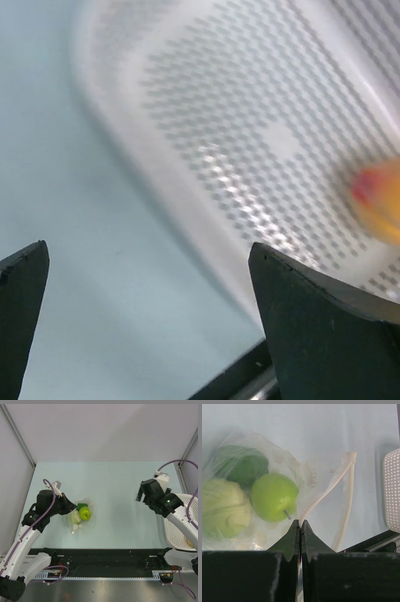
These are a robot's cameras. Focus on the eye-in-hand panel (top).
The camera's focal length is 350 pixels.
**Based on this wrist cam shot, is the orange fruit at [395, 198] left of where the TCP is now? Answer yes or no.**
No

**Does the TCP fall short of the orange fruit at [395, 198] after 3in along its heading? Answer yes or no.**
Yes

